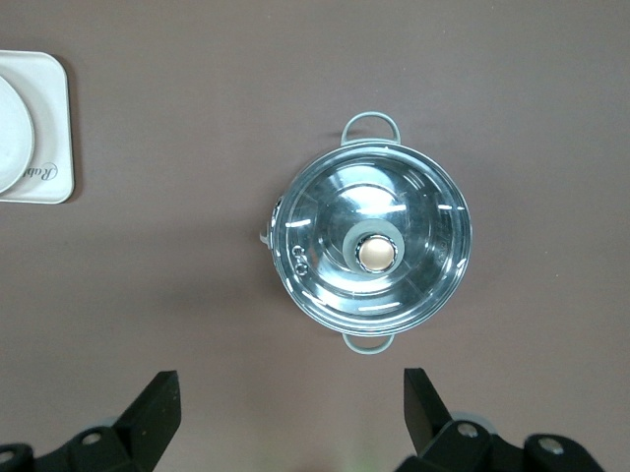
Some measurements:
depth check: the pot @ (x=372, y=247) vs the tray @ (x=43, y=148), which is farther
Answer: The tray, it's more distant.
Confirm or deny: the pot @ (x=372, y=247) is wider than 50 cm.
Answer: no
